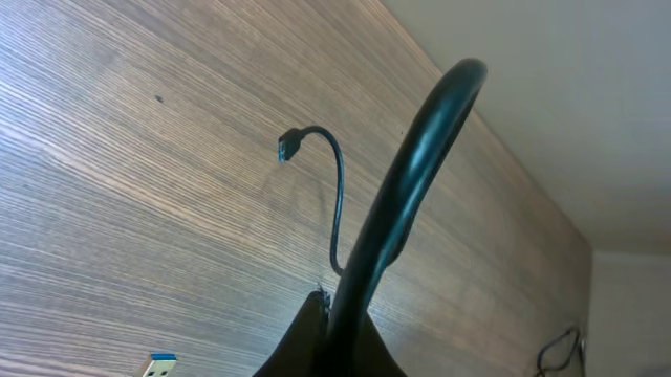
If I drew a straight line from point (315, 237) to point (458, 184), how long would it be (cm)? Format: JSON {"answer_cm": 29.0}
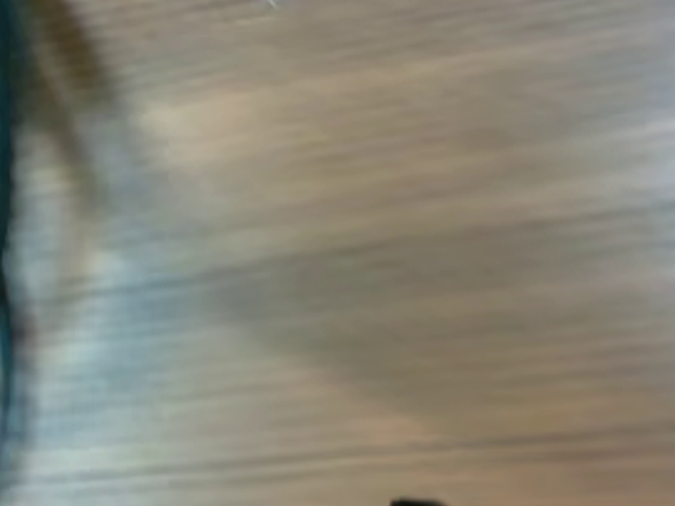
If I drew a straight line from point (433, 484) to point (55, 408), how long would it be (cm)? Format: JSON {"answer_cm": 7.3}
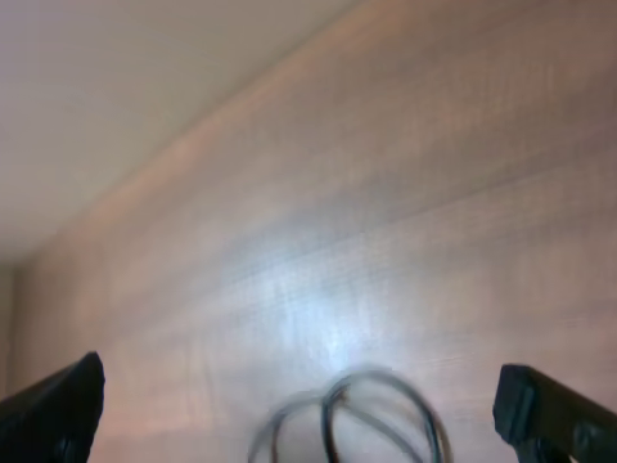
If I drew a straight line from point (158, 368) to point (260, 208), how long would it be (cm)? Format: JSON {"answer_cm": 25.7}
